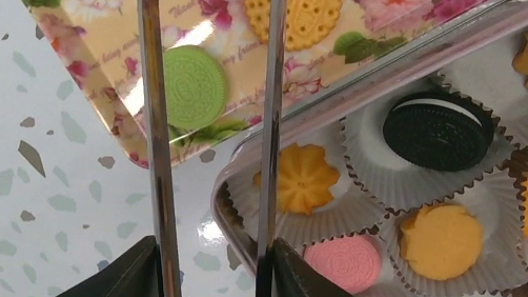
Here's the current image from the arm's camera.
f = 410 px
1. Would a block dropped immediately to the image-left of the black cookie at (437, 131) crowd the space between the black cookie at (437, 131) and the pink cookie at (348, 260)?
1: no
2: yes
2
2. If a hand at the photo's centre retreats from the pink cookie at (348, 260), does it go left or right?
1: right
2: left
2
